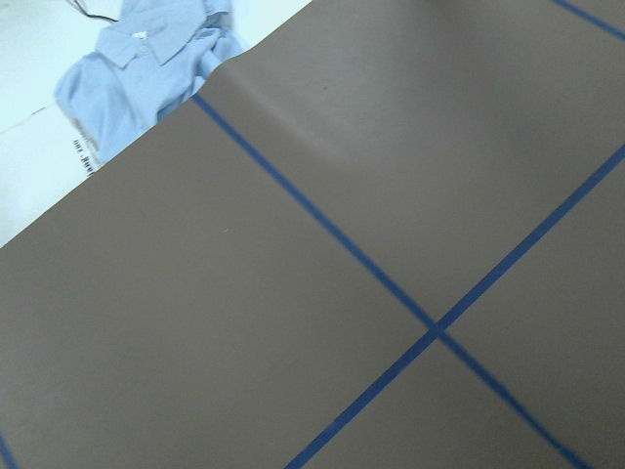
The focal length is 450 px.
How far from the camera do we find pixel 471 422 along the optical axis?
1.324 ft

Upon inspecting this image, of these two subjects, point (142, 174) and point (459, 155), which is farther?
point (142, 174)

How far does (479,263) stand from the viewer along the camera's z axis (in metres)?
0.446

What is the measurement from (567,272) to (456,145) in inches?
6.61

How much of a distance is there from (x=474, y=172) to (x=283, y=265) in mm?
222

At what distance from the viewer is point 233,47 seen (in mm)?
631

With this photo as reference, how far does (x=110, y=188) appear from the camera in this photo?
0.543 metres

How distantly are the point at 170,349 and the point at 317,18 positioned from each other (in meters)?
0.434

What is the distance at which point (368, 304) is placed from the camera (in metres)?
0.454

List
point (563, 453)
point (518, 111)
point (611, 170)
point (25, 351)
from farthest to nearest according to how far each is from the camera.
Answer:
point (25, 351), point (518, 111), point (611, 170), point (563, 453)

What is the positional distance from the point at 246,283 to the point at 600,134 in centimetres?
39.5

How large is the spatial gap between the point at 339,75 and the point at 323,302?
27.0cm

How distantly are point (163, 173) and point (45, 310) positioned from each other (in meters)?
0.207

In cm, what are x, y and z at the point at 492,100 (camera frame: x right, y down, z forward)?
(19.5, -14.8, 49.2)

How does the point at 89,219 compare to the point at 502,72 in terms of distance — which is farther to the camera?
the point at 89,219

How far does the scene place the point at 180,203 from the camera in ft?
1.729

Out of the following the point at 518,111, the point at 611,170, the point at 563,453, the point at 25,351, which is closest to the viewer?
the point at 563,453

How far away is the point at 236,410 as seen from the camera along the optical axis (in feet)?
1.486

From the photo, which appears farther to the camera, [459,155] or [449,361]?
[459,155]

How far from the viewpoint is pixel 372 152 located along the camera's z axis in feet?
1.648

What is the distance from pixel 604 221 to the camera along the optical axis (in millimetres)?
434

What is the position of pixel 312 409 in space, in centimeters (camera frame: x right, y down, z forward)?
(0.0, 16.8, 43.8)

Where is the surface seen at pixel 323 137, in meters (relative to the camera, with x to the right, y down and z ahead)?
(0.013, -0.114, 0.520)
